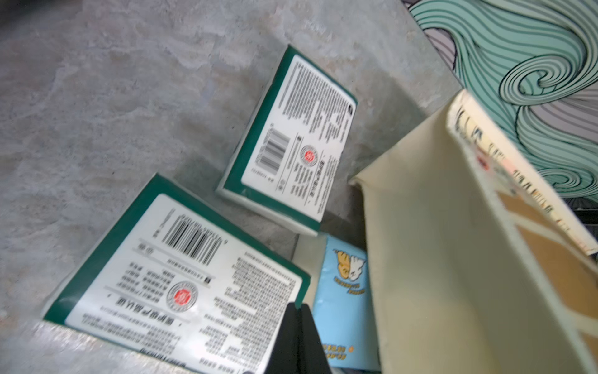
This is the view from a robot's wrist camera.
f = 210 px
The camera's distance to the spot at pixel (160, 16) comes out to 7.7 inches.
In camera coordinates, the spot at pixel (118, 233) has a depth of 4.8 inches.
Depth comparison of the spot at pixel (153, 242) and the spot at pixel (344, 268): the farther is the spot at pixel (344, 268).
Measured from the camera, the spot at pixel (92, 158) is 6.5 inches away.
